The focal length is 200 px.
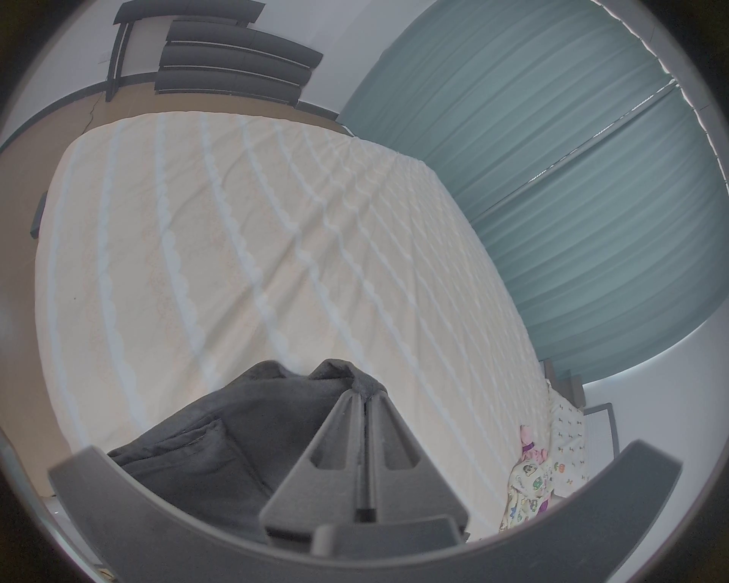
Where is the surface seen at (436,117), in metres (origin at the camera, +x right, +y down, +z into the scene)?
(0.550, -1.309, 1.128)

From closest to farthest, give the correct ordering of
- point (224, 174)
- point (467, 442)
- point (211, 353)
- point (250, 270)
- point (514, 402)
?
point (211, 353)
point (250, 270)
point (224, 174)
point (467, 442)
point (514, 402)

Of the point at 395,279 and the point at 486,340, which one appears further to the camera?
the point at 486,340

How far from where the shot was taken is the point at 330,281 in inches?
10.50

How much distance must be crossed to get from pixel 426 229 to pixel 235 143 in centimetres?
51.1

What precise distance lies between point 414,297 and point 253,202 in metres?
0.314

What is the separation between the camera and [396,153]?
721mm

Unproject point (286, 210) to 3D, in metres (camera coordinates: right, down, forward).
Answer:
(-0.116, -0.122, 0.272)

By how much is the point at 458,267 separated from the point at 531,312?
46.09 inches

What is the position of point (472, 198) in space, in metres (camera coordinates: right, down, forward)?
(0.779, -0.668, 1.224)

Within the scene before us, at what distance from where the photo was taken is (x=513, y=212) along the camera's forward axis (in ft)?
3.543

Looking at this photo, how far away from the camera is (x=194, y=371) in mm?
134

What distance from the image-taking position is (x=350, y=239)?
1.080ft

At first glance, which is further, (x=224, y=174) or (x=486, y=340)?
(x=486, y=340)

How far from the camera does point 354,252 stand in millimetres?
320

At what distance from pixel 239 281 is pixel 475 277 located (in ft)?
2.353

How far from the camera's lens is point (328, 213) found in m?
0.321

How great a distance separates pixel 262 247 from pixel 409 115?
1.774 meters

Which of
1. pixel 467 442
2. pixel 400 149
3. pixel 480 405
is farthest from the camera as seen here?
pixel 400 149

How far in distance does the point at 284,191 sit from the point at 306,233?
0.302 ft

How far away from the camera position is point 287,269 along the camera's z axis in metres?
0.233

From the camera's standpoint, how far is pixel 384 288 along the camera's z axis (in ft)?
1.077
